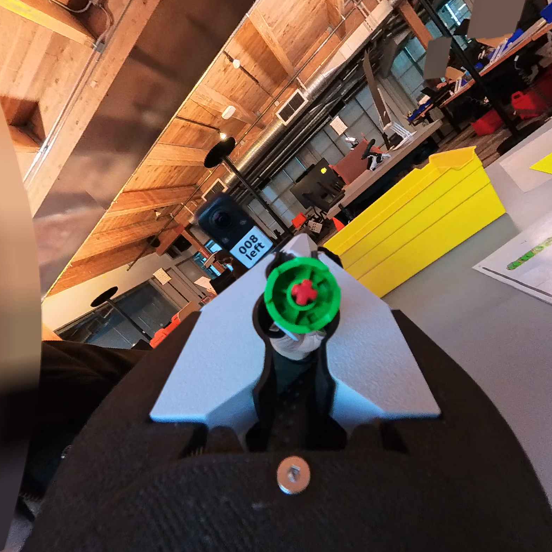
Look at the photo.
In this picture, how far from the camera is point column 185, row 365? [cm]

Estimated at 7.7 cm.

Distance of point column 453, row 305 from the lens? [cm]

That's 29.7 cm.

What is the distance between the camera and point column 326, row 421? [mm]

Maybe 296 mm.

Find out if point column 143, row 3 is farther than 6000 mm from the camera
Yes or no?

No.

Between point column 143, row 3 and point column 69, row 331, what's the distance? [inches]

My estimate is 195.5 in.

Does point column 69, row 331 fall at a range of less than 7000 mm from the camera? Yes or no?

Yes.

